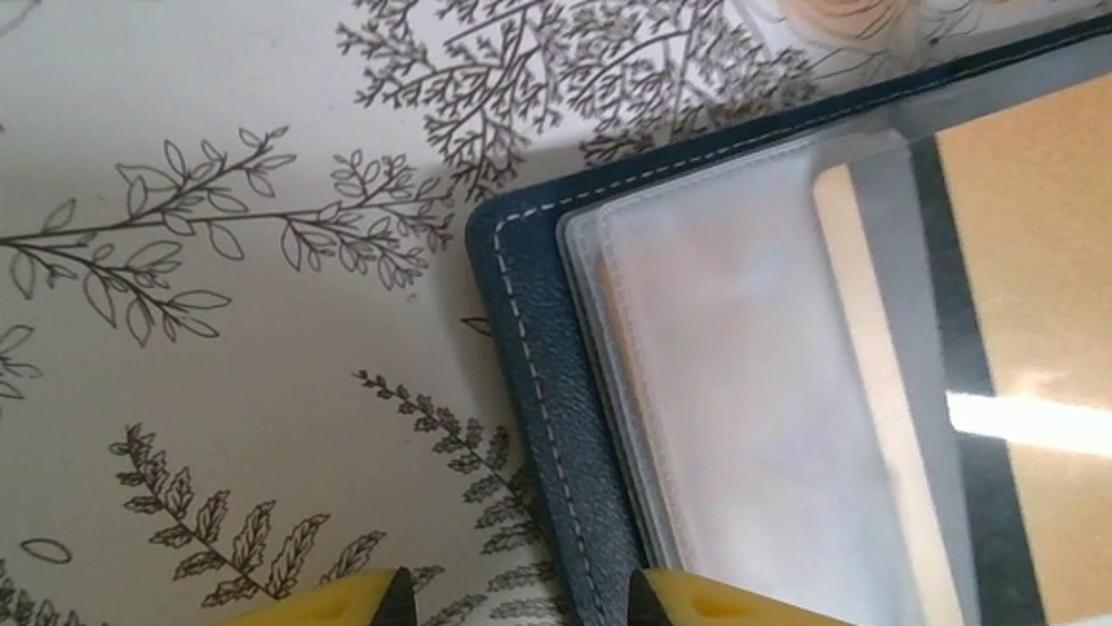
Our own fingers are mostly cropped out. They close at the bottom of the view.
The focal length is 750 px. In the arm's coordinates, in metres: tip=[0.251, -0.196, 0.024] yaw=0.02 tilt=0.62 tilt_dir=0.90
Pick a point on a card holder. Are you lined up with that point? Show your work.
Card holder: pixel (531, 352)
Spot straight below the gripper: (485, 576)
Error right in the picture ≈ 0.004 m
Error up in the picture ≈ 0.032 m
Picture right, in the arm's axes = (cos(yaw), sin(yaw)) = (cos(0.02), sin(0.02)) = (1.000, 0.020)
Picture up, in the arm's axes = (-sin(yaw), cos(yaw)) = (-0.020, 1.000)
Move = error right * picture right + error up * picture up = 0.004 * (1.000, 0.020) + 0.032 * (-0.020, 1.000) = (0.003, 0.032) m
New position = tip + move = (0.251, -0.196) + (0.003, 0.032) = (0.254, -0.164) m
Distance to move = sqrt(0.003^2 + 0.032^2) = 0.032 m
Lined up (within 0.02 m)? 0.032 >= 0.02, so no
